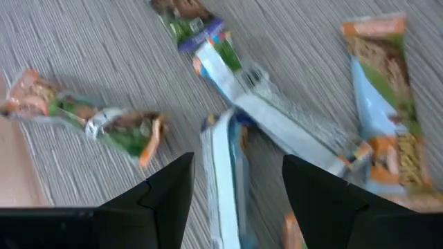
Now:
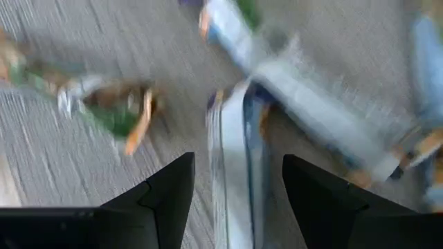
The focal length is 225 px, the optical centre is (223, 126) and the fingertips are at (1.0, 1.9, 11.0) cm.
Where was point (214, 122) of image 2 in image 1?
[206, 141]
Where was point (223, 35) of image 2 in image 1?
[211, 76]
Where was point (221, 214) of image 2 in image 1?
[214, 212]
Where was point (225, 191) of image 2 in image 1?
[217, 193]
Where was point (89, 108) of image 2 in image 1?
[111, 132]
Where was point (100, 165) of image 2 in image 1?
[116, 179]
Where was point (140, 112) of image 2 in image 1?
[150, 134]
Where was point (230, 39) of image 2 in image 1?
[217, 79]
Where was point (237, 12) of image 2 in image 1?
[221, 60]
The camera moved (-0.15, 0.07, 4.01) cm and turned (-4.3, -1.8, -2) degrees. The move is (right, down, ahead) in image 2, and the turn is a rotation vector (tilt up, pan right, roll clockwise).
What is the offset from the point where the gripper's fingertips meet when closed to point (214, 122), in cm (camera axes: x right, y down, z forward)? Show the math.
Same point in image 1: (206, 141)
Lens distortion: small
With the camera's turn undone = (206, 141) rotated by (4.3, 1.8, 2) degrees = (213, 124)
Shift in y = 124 − 122 = 2 px, too small to triangulate
Estimated depth ≈ 11.2 cm
Right of the camera = (x − centre x) × depth / focal length = (214 − 223) × 11.2 / 225 = -0.4 cm
Down from the camera = (y − centre y) × depth / focal length = (122 − 126) × 11.2 / 225 = -0.2 cm
From the fingertips = (right, down, depth) − fingertips = (-0.4, -0.2, 11.2) − (1.0, 1.9, 11.0) = (-1.4, -2.1, 0.2) cm
Between the fingers? no
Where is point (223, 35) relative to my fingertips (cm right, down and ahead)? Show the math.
Same point in image 1: (211, 76)
Lens distortion: small
With the camera's turn undone = (211, 76) rotated by (4.3, 1.8, 2) degrees = (220, 58)
Shift in y = 58 − 35 = 23 px
Pixels from centre = 58 − 126 = -68 px
Depth = (focal length × move down − pixels from centre × move ahead) / shift = (225 × 0.07 − (-68) × 4.01) / 23 = (15.75 − (-272.68)) / 23 = 288.43 / 23 = 12.5 cm
Right of the camera = (x − centre x) × depth / focal length = (223 − 223) × 12.5 / 225 = 0.0 cm
Down from the camera = (y − centre y) × depth / focal length = (35 − 126) × 12.5 / 225 = -5.1 cm
From the fingertips = (right, down, depth) − fingertips = (0.0, -5.1, 12.5) − (1.0, 1.9, 11.0) = (-1.0, -7.0, 1.5) cm
Between the fingers? no
